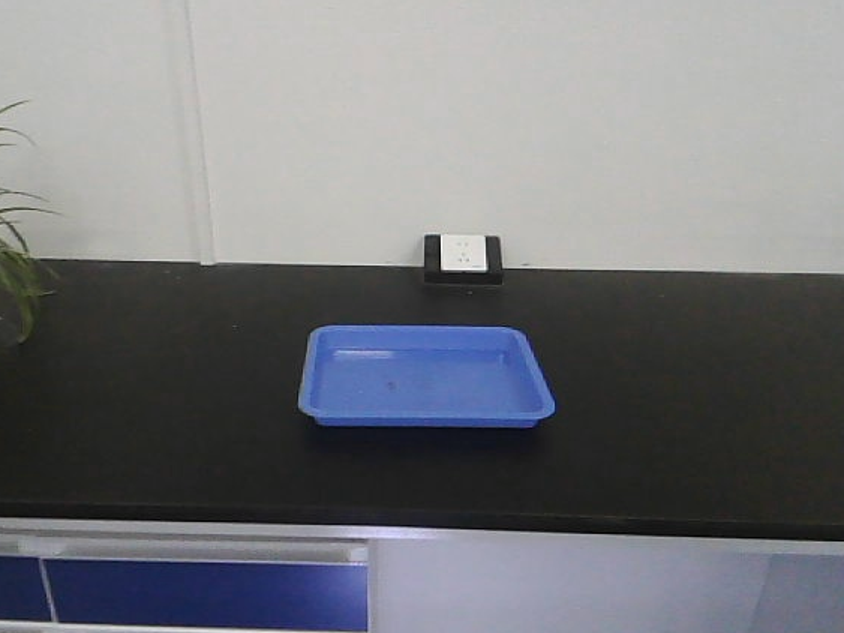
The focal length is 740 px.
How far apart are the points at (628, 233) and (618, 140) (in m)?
0.184
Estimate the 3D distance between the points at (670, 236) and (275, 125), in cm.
79.9
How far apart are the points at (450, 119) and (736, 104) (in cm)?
51.9
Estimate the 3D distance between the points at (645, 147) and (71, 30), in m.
1.083
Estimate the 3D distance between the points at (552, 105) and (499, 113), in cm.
9.6
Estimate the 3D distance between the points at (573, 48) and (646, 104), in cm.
17.1
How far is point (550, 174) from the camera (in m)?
1.401
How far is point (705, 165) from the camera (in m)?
1.383
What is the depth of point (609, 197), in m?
1.416
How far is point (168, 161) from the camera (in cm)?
143.2
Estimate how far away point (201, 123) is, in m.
1.393
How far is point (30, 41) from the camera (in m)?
1.357
